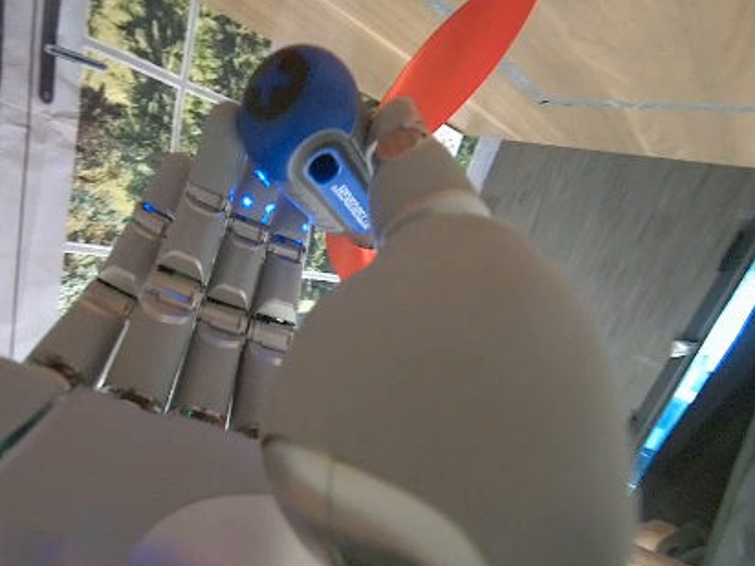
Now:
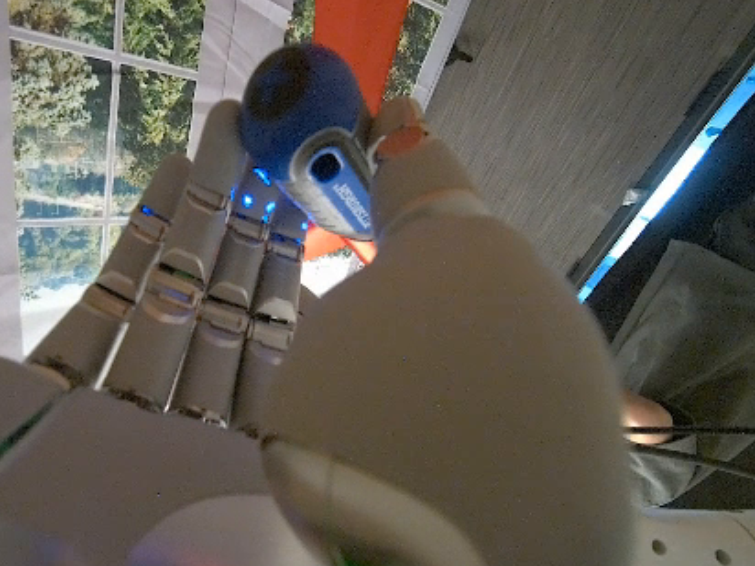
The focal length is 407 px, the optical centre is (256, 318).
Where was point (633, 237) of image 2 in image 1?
[692, 392]
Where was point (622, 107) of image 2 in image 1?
[648, 261]
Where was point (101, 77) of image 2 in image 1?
hidden
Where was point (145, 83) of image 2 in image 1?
hidden
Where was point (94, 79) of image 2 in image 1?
hidden
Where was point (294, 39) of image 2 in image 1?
hidden
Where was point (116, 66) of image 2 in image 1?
hidden
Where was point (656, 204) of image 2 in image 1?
[712, 357]
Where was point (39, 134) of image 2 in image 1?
hidden
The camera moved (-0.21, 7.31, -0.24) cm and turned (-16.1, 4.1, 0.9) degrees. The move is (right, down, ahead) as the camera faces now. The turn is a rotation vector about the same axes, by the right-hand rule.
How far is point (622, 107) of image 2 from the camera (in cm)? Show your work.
In image 1: (648, 261)
Lens distortion: small, but non-square pixels can throw off triangulation
Depth ≈ 143.3 cm
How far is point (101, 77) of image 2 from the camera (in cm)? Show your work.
In image 1: hidden, so can't triangulate
Depth ≈ 49.4 cm
